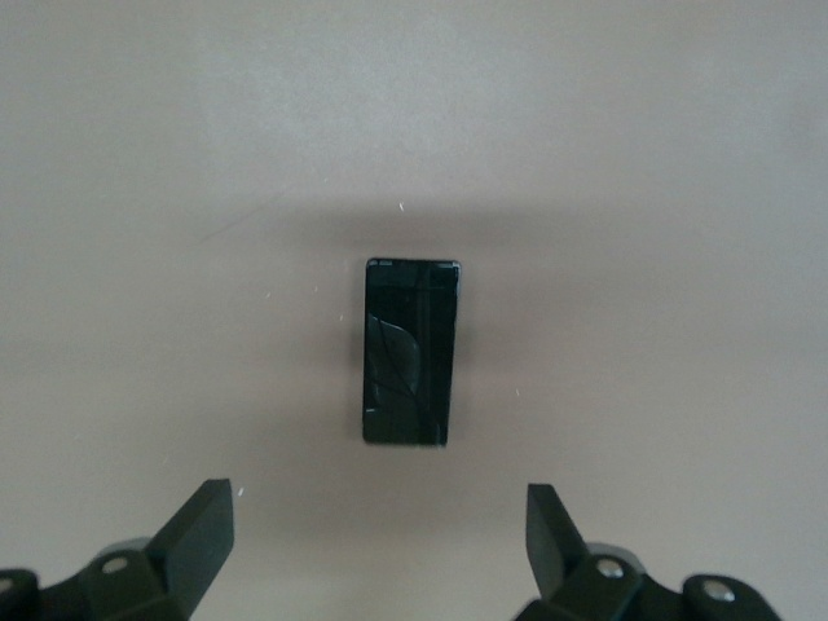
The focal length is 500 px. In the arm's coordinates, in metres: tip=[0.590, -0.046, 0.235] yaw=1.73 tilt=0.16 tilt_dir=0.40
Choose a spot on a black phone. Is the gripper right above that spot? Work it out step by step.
Black phone: at (409, 294)
Spot straight below the gripper: (388, 310)
Offset right in the picture ≈ 0.017 m
Offset up in the picture ≈ 0.012 m
Picture right, in the arm's axes = (cos(yaw), sin(yaw)) = (cos(1.73), sin(1.73)) = (-0.159, 0.987)
Picture up, in the arm's axes = (-sin(yaw), cos(yaw)) = (-0.987, -0.159)
Move = offset right * picture right + offset up * picture up = 0.017 * (-0.159, 0.987) + 0.012 * (-0.987, -0.159) = (-0.015, 0.015) m
New position = tip + move = (0.590, -0.046) + (-0.015, 0.015) = (0.575, -0.031) m
Distance to move = sqrt((-0.015)^2 + 0.015^2) = 0.021 m
Lined up (within 0.02 m)? 0.021 >= 0.02, so no
